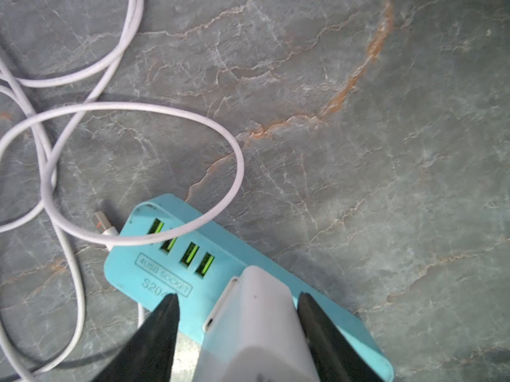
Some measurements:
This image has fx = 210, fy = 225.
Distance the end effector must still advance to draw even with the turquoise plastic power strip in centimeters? 2.2 centimeters.
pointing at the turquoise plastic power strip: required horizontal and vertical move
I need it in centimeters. Left: 2.4 centimeters and up: 0.2 centimeters.
